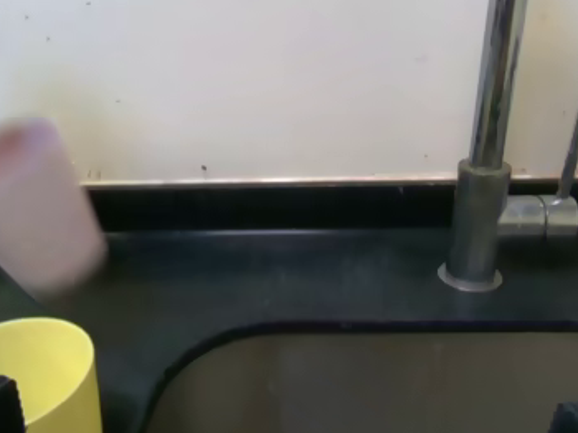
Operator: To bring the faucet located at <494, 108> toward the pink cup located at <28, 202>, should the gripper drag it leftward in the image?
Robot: yes
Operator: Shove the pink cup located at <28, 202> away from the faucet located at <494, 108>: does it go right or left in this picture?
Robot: left
